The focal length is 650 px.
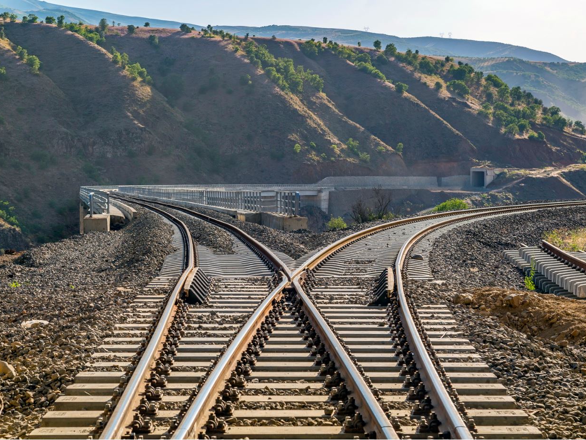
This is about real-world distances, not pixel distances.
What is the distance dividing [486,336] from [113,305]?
5060 mm

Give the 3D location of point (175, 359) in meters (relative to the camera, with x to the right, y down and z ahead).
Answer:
(-1.19, 1.41, 6.59)

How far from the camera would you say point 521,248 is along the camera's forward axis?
16.7m

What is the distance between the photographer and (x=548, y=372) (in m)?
6.50

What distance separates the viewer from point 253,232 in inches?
789

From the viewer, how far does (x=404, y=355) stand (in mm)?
6755

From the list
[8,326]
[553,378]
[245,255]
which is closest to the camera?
[553,378]

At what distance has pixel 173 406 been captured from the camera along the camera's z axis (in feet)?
17.4

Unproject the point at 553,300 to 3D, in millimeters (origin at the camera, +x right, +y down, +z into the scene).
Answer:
(4178, 1284, 10490)

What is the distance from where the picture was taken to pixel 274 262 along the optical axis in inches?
508

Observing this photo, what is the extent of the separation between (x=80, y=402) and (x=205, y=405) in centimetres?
116

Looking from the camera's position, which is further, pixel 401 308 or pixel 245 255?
pixel 245 255

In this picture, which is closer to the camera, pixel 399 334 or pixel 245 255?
pixel 399 334

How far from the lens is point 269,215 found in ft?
94.8

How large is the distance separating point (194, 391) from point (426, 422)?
1.92m

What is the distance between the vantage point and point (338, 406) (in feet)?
17.3

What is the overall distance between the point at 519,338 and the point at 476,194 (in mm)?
74459

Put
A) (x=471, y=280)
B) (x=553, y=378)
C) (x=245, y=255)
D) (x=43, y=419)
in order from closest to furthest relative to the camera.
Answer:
(x=43, y=419), (x=553, y=378), (x=471, y=280), (x=245, y=255)

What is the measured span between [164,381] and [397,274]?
6010 mm

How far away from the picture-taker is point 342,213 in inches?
2973

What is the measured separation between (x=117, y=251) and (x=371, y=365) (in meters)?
13.3

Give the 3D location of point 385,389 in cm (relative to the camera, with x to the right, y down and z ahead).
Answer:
(83, 151, 580)
